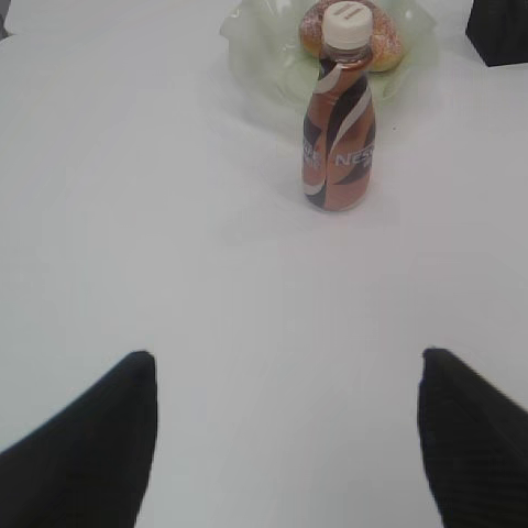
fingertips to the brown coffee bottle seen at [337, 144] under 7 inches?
no
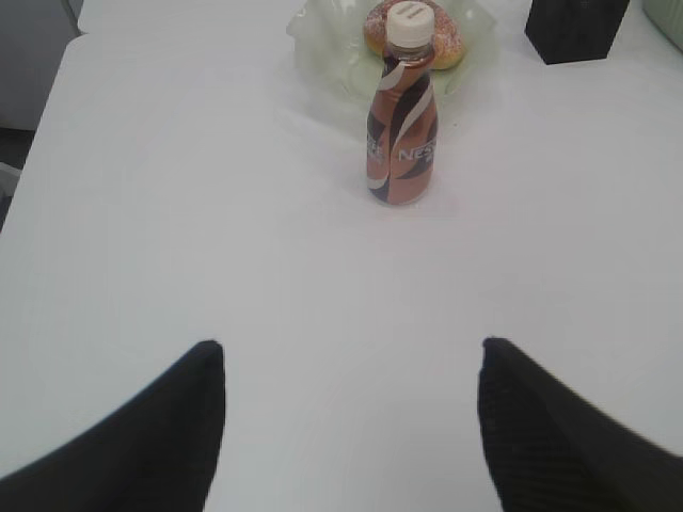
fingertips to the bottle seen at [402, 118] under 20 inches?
yes
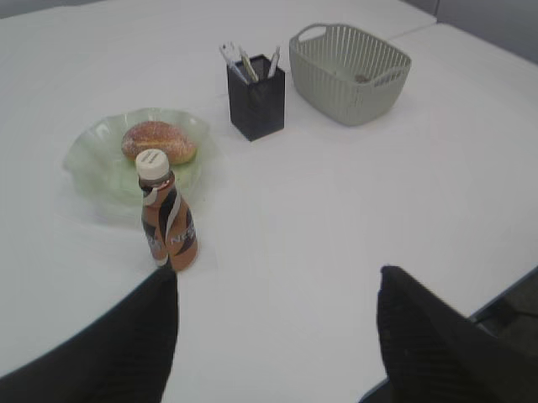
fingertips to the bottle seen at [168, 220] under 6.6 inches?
no
